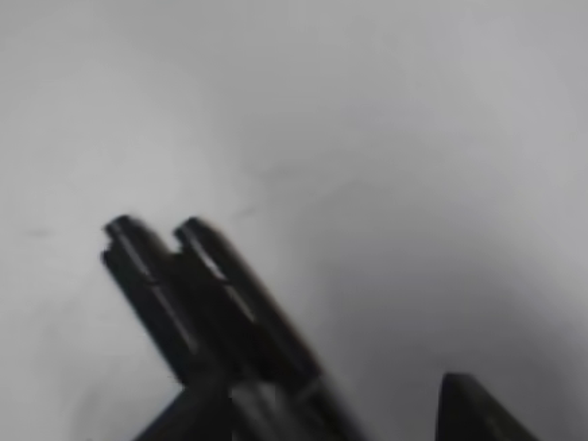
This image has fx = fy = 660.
Q: How far sideways must you move the gripper to be aligned with the pens seen at (240, 287)? I need it in inches. Leave out the unit. Use signs: + is right.
A: -0.9
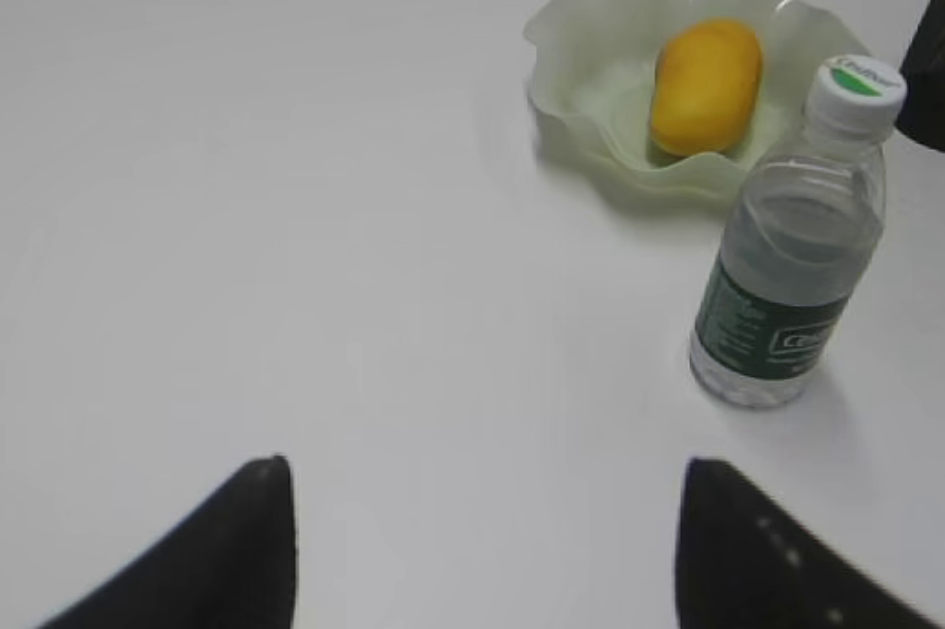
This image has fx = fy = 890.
Q: How far sideways must you move the gripper to be aligned with the bottle seen at (792, 261)? I need it in inches. Leave out the unit. Count right as positive.
A: 5.0
